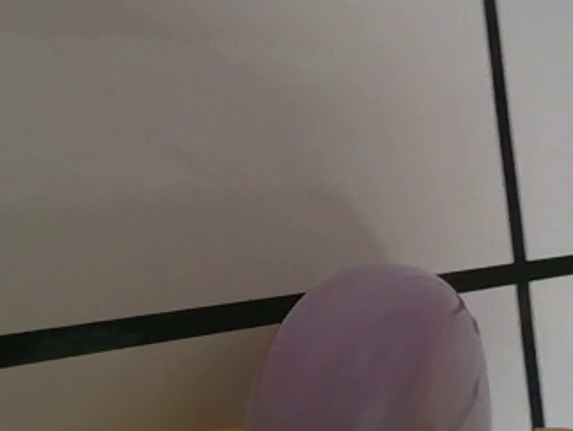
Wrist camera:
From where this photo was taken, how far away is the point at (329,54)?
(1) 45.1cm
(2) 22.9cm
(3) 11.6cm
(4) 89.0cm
3
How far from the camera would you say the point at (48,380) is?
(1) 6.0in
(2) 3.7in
2
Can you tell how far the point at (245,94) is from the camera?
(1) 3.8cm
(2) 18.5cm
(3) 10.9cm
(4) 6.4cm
3
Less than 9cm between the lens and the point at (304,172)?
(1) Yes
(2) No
2
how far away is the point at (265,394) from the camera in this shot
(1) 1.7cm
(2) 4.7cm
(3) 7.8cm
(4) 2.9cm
3
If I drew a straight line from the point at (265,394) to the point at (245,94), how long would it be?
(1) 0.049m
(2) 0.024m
1
